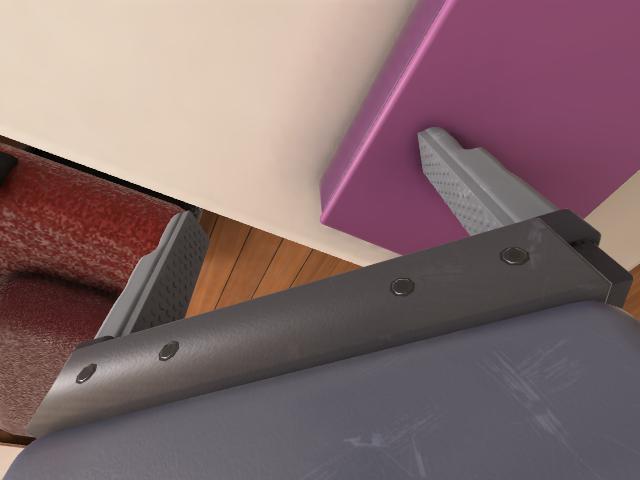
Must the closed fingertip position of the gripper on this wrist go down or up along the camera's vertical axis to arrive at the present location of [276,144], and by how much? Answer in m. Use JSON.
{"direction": "up", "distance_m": 0.031}

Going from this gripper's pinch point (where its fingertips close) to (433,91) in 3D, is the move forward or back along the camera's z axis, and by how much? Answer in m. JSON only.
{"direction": "back", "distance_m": 0.023}

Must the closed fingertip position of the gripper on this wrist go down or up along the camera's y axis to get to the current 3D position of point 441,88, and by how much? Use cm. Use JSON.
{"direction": "up", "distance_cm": 3.8}

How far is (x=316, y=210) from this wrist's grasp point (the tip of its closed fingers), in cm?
5.9

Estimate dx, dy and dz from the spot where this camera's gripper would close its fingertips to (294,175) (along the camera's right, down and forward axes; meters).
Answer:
(-0.008, -0.016, 0.043)

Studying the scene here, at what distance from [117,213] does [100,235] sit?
1.31 inches

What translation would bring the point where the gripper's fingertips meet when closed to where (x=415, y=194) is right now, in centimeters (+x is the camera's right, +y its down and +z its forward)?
(5.4, 0.1, 0.5)

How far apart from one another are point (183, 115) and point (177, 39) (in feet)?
0.115

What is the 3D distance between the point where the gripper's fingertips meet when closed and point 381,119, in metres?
0.046

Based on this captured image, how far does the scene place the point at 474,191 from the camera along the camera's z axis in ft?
0.320

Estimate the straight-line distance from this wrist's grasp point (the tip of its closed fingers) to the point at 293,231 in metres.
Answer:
0.071

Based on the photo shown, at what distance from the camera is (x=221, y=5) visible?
14.7 centimetres

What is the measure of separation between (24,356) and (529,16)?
584mm

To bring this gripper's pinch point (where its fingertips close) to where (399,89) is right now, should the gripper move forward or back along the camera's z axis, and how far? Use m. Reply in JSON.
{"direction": "back", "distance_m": 0.023}

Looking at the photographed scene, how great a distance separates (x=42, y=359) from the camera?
416 mm

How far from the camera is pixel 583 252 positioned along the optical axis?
70 millimetres

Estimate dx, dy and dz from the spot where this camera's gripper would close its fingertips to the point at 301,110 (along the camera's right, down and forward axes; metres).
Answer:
(-0.003, -0.047, 0.021)

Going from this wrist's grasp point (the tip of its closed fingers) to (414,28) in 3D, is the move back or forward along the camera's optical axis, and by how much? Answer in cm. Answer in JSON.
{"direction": "back", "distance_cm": 1.8}

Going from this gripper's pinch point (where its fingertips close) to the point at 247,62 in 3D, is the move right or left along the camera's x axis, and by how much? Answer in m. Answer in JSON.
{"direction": "left", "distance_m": 0.029}

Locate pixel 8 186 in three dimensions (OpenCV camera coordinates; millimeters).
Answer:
(-350, -60, 364)
